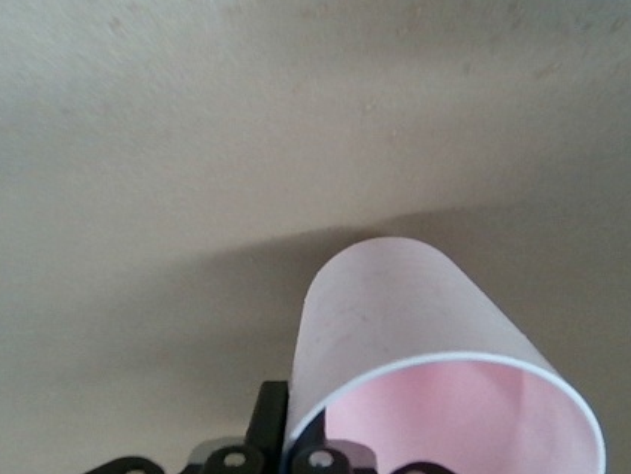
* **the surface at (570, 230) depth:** 21.5 cm.
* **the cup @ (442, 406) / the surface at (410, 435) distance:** 1.5 cm.
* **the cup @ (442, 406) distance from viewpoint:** 19.5 cm.
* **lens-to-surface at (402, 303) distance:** 14.6 cm.
